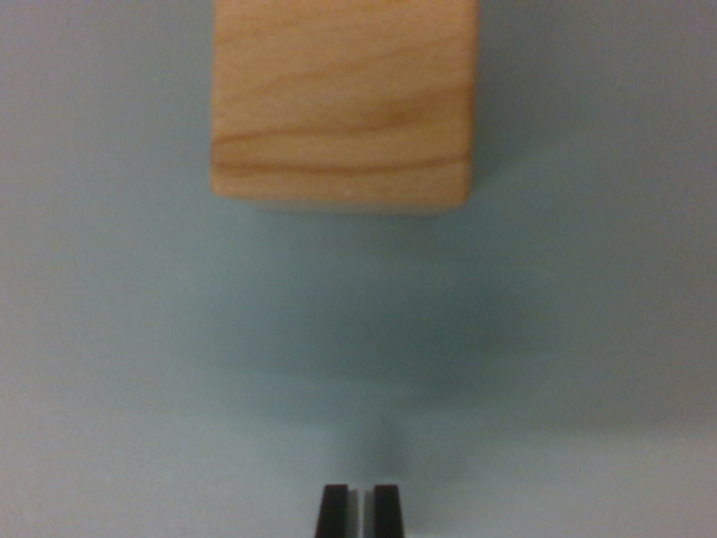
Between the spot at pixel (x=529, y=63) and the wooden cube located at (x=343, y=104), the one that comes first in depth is the wooden cube located at (x=343, y=104).
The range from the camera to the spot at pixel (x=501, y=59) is 157 mm.
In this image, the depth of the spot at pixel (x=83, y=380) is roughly 161 mm.
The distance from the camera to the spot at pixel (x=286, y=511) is 163 mm.
